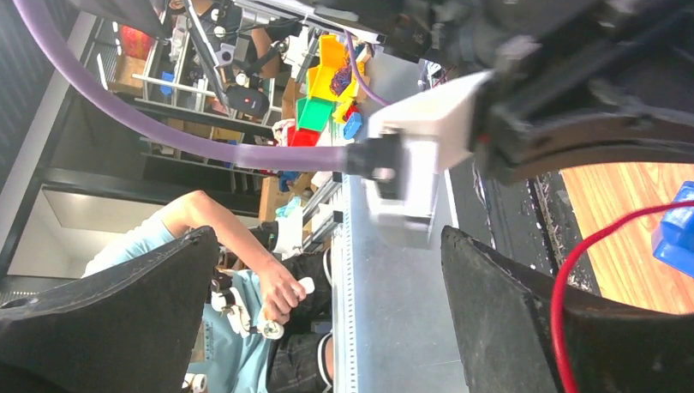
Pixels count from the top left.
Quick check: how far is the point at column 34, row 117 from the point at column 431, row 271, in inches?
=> 182.6 inches
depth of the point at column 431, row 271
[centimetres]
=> 54.7 centimetres
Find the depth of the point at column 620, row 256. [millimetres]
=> 317 millimetres
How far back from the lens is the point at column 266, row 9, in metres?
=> 0.802 metres
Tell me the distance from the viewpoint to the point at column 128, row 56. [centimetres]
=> 410.1 centimetres
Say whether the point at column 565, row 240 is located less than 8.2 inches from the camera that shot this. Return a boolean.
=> false
